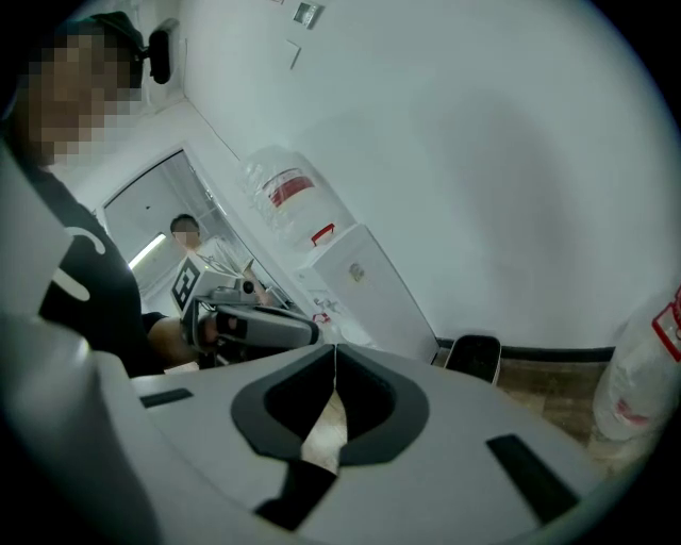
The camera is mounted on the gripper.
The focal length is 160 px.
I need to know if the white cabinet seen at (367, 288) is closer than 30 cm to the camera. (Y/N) N
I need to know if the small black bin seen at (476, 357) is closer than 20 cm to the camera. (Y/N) N
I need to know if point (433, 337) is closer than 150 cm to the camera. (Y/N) Y
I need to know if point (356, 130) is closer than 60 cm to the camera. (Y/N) Y
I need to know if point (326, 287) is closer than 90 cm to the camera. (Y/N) Y
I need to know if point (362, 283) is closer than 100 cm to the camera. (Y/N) Y
